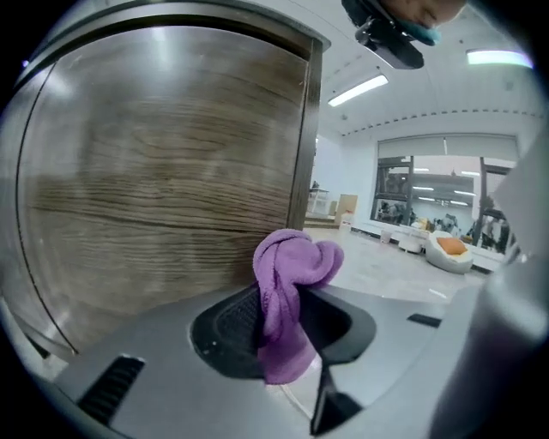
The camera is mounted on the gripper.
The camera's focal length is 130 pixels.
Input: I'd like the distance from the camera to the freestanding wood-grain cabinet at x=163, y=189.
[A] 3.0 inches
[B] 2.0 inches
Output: A
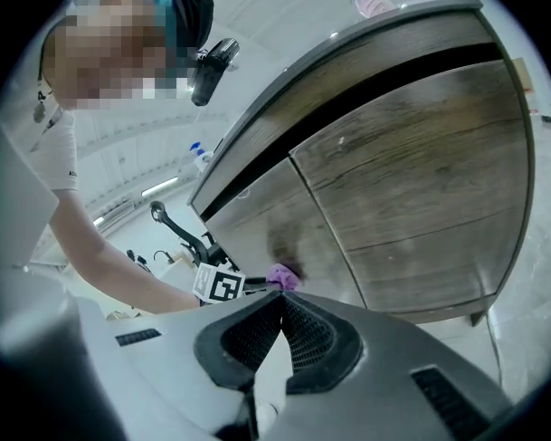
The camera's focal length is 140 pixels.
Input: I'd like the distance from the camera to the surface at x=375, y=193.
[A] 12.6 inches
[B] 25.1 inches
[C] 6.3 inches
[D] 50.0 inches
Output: C
